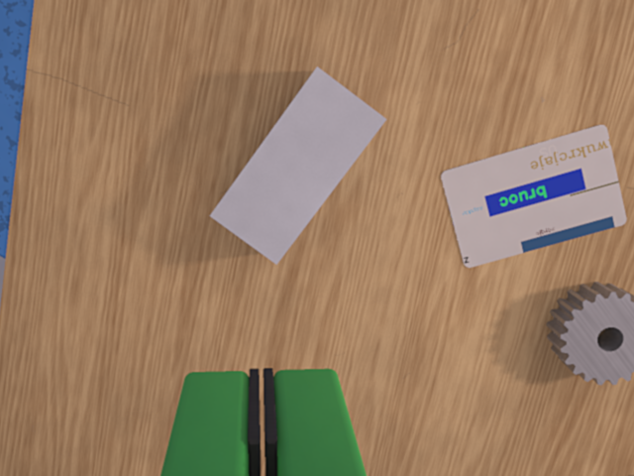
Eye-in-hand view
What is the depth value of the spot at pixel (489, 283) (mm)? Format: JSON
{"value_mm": 356}
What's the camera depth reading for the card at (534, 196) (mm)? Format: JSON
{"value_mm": 347}
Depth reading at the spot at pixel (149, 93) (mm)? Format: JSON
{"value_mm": 336}
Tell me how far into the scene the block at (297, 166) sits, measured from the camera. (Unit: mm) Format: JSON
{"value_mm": 312}
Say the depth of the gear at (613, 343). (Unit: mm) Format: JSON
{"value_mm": 348}
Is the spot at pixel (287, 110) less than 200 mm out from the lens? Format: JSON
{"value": false}
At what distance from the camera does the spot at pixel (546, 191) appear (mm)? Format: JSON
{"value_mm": 346}
